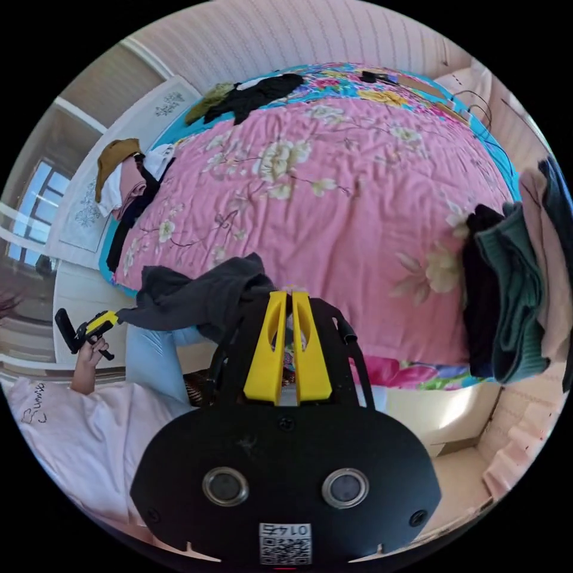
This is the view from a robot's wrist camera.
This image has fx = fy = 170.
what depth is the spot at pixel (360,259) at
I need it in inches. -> approximately 9.6in
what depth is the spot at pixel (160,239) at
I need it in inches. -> approximately 16.5in
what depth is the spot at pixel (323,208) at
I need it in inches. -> approximately 10.8in
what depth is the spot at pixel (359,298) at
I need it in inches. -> approximately 9.3in
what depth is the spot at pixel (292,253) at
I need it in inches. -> approximately 11.0in
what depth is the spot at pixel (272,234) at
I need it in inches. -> approximately 11.9in
